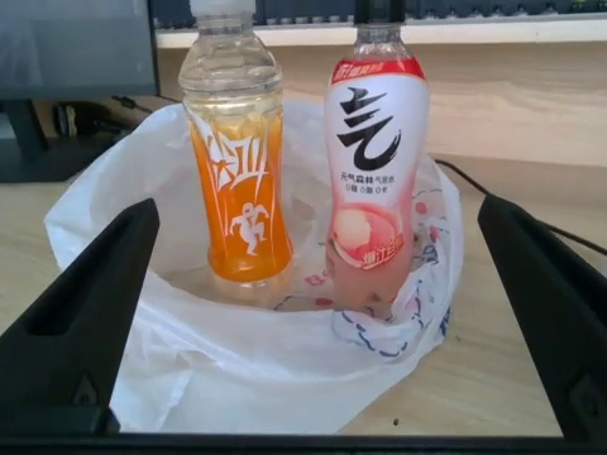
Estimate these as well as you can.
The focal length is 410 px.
<question>i need the depth for pixel 36,215</question>
<answer>Close to 19.0 inches.</answer>
<question>Pixel 434,38 is less than 8.3 inches from camera, true?</question>
<answer>no</answer>
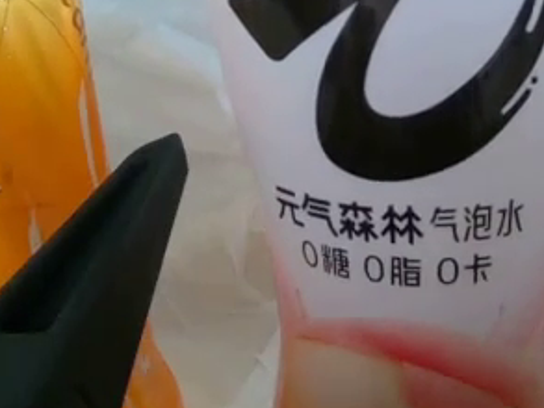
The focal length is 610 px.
<question>i need the depth for the white bottle @ 422,160</question>
<answer>Close to 2.7 inches.</answer>
<question>Pixel 513,273 is less than 2 inches from camera, true?</question>
<answer>no</answer>
